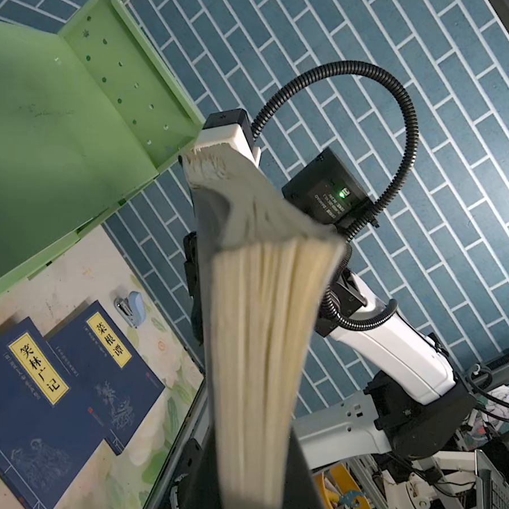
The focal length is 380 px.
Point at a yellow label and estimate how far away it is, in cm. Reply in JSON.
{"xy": [33, 360], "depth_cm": 50.5}
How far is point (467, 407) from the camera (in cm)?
39.2
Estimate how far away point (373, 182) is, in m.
0.758
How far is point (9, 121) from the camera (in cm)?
30.5
